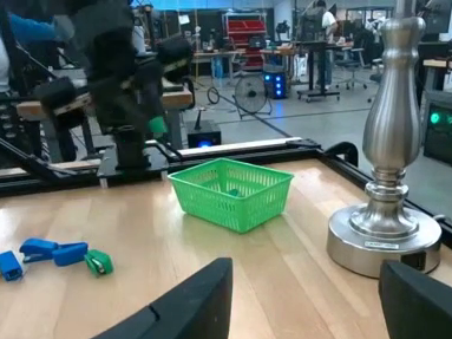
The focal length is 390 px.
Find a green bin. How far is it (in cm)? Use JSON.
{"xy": [243, 182], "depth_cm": 59.8}
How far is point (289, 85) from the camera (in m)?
4.847
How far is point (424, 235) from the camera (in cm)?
40.1
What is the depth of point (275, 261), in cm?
43.8
